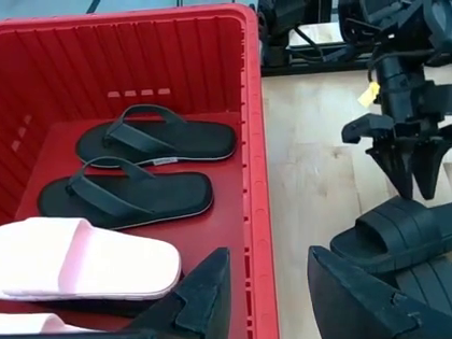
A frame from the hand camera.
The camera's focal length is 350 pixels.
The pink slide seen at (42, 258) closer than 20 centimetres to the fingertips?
no

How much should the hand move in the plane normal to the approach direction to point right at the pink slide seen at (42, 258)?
24.7 centimetres to the left, 15.8 centimetres down

